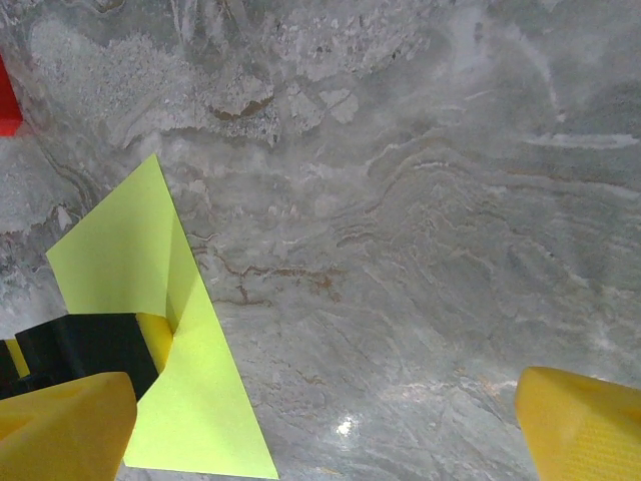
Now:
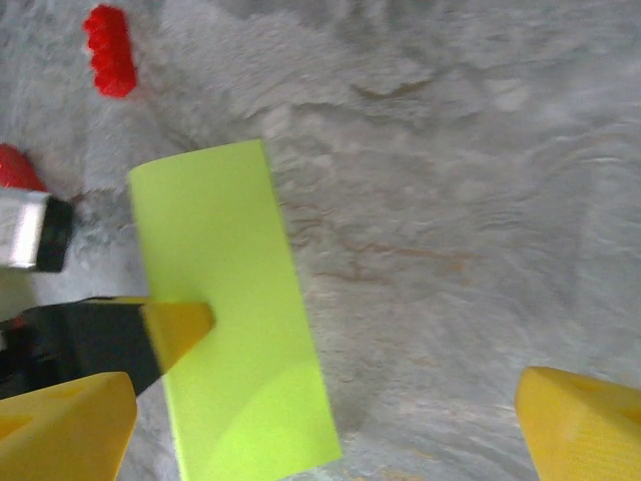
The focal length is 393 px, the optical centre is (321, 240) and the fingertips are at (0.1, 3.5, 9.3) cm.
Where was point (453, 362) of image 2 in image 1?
[340, 378]
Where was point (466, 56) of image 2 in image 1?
[299, 70]
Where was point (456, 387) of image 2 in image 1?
[346, 402]
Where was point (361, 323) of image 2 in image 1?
[256, 346]
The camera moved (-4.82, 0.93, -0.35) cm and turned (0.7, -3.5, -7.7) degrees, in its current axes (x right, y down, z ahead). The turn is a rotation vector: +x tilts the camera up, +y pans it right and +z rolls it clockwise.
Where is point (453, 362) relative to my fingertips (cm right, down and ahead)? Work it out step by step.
Match in image 1: (340, 378)
Lens distortion: small
Corrected for the turn = (340, 378) rotated by (-0.7, 3.5, 7.7) degrees = (345, 387)
Disparity in x = 345 - 453 = -108 px
Pixels from centre = 345 - 321 = 24 px
Depth = (focal length × move right - pixels from centre × move ahead) / disparity = (393 × (-4.82) - 24 × (-0.35)) / (-108) = (-1894.26 - (-8.4)) / (-108) = -1885.86 / (-108) = 17.5 cm
Right of the camera = (x - centre x) × depth / focal length = (453 - 321) × 17.5 / 393 = 5.9 cm
Down from the camera = (y - centre y) × depth / focal length = (362 - 240) × 17.5 / 393 = 5.4 cm
Offset = (right, down, depth) - fingertips = (5.9, 5.4, 17.5) - (0.1, 3.5, 9.3) = (5.8, 1.9, 8.2) cm
Between the fingers? no
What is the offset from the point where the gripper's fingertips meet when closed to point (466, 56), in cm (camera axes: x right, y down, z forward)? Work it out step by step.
Match in image 1: (299, 70)
Lens distortion: small
Corrected for the turn = (299, 70) rotated by (-0.7, 3.5, 7.7) degrees = (346, 76)
Disparity in x = 346 - 466 = -120 px
Pixels from centre = 346 - 321 = 25 px
Depth = (focal length × move right - pixels from centre × move ahead) / disparity = (393 × (-4.82) - 25 × (-0.35)) / (-120) = (-1894.26 - (-8.75)) / (-120) = -1885.51 / (-120) = 15.7 cm
Right of the camera = (x - centre x) × depth / focal length = (466 - 321) × 15.7 / 393 = 5.8 cm
Down from the camera = (y - centre y) × depth / focal length = (56 - 240) × 15.7 / 393 = -7.4 cm
Offset = (right, down, depth) - fingertips = (5.8, -7.4, 15.7) - (0.1, 3.5, 9.3) = (5.7, -10.9, 6.4) cm
Between the fingers? no
